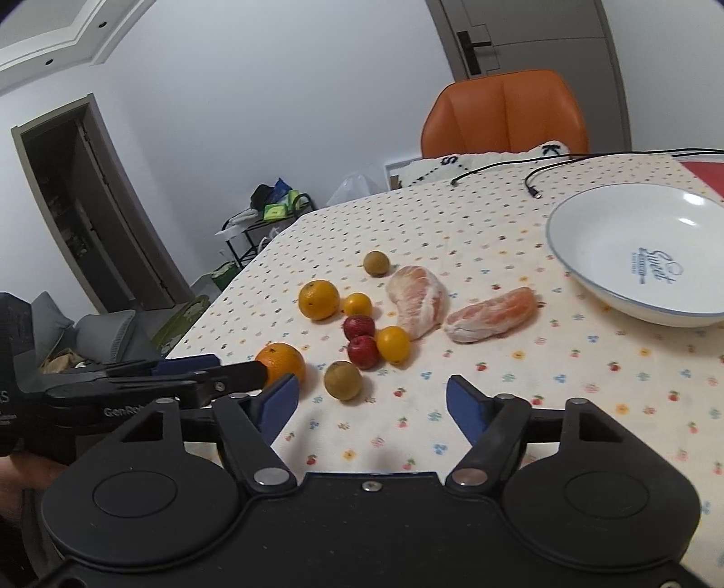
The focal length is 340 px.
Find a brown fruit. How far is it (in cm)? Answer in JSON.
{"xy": [343, 378], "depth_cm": 22.1}
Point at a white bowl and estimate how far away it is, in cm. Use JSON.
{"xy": [645, 248], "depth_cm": 22.8}
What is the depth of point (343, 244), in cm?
46.4
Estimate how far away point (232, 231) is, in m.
2.015
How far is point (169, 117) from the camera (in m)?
1.830
